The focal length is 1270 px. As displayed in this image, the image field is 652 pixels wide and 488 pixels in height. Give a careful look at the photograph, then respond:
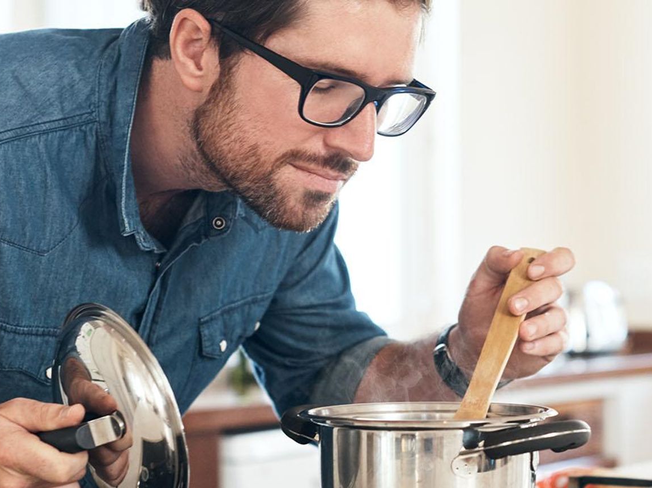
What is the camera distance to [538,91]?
4615 mm

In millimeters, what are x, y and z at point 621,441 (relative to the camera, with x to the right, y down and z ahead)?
(951, 638, 4033)

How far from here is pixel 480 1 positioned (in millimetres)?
4334

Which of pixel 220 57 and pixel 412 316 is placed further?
pixel 412 316

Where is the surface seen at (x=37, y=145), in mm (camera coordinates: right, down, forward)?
(-286, -99, 1282)

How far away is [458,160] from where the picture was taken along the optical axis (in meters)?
4.23

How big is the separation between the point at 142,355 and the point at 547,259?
17.1 inches

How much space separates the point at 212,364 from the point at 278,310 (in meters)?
0.11

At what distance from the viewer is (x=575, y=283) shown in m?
4.75

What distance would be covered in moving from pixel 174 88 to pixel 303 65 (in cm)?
19

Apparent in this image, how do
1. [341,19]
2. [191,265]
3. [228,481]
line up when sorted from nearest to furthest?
1. [341,19]
2. [191,265]
3. [228,481]

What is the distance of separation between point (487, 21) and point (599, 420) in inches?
56.1

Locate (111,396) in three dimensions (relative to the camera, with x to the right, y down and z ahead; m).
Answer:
(-0.15, 0.11, 0.88)

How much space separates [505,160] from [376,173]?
74 cm

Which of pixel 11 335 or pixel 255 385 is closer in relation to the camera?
pixel 11 335

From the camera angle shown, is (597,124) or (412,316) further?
(597,124)

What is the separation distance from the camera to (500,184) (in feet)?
14.6

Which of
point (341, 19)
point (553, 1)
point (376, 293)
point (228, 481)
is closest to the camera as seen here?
point (341, 19)

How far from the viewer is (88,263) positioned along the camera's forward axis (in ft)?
4.39

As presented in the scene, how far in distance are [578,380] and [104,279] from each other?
2649 mm

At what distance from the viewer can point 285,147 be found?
1273 millimetres

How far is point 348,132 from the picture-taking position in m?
1.25

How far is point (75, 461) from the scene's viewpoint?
0.87 meters
